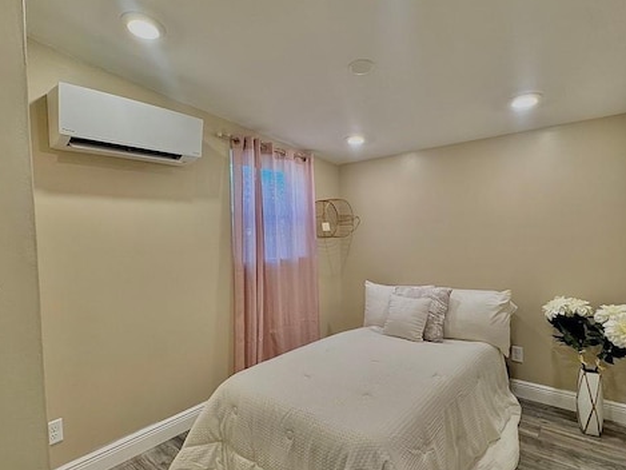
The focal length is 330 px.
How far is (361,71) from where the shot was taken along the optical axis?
1854 mm

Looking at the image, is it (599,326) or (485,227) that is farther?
(485,227)

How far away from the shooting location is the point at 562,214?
260cm

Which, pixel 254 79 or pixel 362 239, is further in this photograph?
pixel 362 239

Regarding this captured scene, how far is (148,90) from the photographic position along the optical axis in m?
2.09

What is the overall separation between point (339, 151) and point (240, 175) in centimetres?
118

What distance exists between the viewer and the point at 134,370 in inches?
78.0

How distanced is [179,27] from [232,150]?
1.11 m

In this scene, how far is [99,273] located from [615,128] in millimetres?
3505

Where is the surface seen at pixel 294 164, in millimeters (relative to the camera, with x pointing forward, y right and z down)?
(3079, -179, -633)

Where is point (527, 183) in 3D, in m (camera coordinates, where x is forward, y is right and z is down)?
(2.75, 1.71, -0.40)

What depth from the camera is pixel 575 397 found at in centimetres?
245

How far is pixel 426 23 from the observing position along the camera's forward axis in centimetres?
147

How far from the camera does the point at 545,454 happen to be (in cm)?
199

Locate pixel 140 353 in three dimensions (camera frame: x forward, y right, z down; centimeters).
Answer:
(201, -107, 73)

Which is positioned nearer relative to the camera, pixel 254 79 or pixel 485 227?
pixel 254 79

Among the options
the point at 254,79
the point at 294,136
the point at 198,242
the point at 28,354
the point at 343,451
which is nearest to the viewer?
the point at 28,354

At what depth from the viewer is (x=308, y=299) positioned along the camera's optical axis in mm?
3141

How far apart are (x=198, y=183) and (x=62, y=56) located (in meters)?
0.97

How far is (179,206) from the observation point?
2253 mm

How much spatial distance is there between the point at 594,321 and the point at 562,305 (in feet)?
0.62

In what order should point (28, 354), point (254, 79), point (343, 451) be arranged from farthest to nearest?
point (254, 79) > point (343, 451) > point (28, 354)

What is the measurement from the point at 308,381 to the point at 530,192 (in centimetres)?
229
